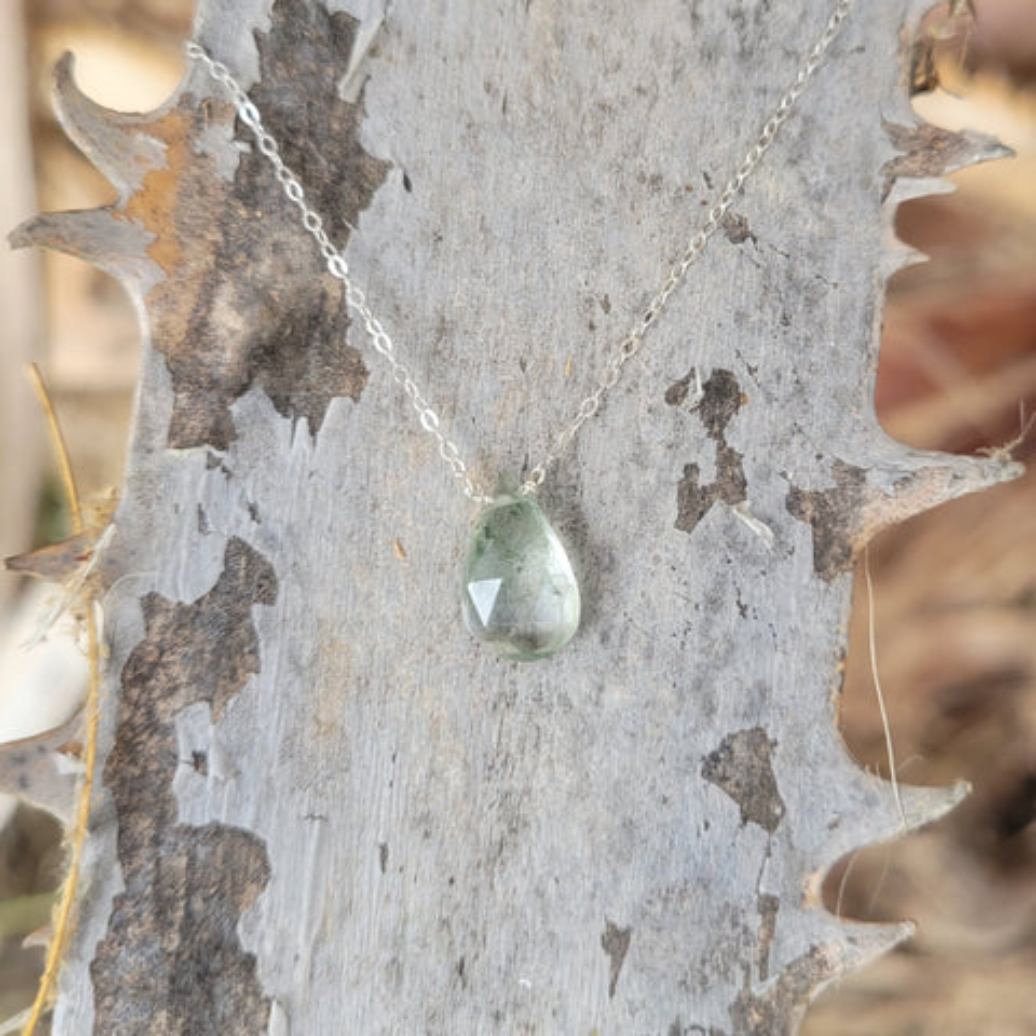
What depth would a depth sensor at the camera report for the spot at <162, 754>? 4.8 inches.
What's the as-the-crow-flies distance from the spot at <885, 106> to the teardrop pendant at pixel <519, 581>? 2.0 inches.
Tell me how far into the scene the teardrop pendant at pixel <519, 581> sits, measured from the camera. 4.9 inches.
